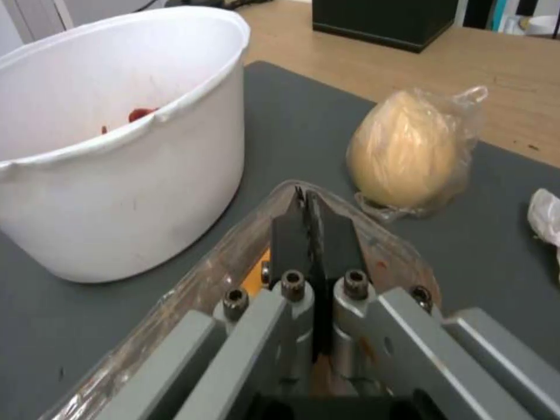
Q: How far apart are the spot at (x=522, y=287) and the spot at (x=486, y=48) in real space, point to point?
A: About 13.2 in.
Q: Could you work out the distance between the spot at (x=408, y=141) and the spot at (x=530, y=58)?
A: About 12.0 in.
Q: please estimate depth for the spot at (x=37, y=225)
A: About 6.5 in.
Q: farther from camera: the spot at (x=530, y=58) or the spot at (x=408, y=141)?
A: The spot at (x=530, y=58).
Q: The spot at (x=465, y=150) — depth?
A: About 8.4 in.
